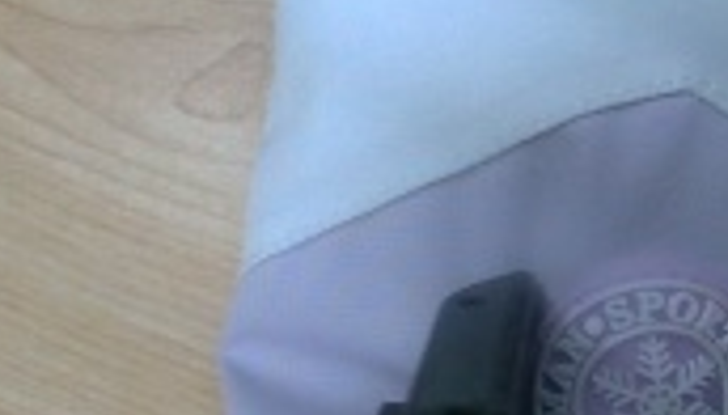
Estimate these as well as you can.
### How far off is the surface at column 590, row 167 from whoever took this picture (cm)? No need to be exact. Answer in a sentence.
Seen from the camera, the surface at column 590, row 167 lies at a depth of 9 centimetres.

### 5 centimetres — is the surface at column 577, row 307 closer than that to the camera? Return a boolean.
false

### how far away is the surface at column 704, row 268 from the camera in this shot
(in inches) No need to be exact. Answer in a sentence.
The estimated depth of the surface at column 704, row 268 from the camera is 4 inches.

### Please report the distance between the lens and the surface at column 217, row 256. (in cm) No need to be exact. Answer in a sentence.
The surface at column 217, row 256 appears at a camera distance of 14 centimetres.

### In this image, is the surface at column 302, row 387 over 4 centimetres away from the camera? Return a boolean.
true

